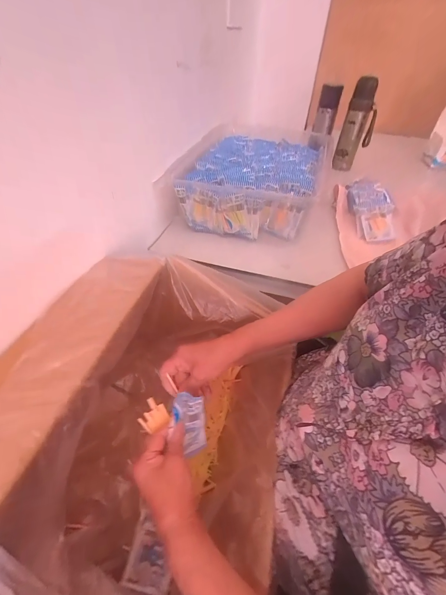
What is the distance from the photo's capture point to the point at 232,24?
77.0 cm

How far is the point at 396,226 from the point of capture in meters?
0.67

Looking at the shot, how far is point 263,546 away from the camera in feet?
0.93

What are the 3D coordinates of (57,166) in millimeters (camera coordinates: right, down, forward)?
(-295, -235, 476)

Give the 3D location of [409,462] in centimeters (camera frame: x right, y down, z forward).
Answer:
(12.6, 11.1, 17.9)

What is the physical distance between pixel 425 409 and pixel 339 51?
1.56 m

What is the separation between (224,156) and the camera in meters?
0.71

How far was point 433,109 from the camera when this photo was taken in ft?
2.92

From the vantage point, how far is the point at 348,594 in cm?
22.2

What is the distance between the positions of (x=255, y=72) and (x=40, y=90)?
1.01 meters

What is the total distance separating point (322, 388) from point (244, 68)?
3.844 ft

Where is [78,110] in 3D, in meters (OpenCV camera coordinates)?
(-0.214, -0.278, 0.394)

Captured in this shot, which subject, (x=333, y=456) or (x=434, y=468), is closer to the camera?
(x=434, y=468)

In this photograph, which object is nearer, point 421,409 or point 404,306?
point 421,409

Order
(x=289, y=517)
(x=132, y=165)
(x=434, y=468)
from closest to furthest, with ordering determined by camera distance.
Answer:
(x=434, y=468) < (x=289, y=517) < (x=132, y=165)

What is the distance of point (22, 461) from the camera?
0.751 ft

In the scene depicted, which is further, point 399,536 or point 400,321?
point 400,321

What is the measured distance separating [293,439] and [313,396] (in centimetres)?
5.3

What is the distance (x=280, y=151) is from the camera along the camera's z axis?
0.77m

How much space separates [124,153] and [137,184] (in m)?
0.09

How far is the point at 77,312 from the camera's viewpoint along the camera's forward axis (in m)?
0.35

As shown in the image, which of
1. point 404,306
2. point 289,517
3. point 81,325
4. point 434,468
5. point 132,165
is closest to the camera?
point 434,468

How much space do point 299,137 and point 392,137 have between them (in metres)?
0.52
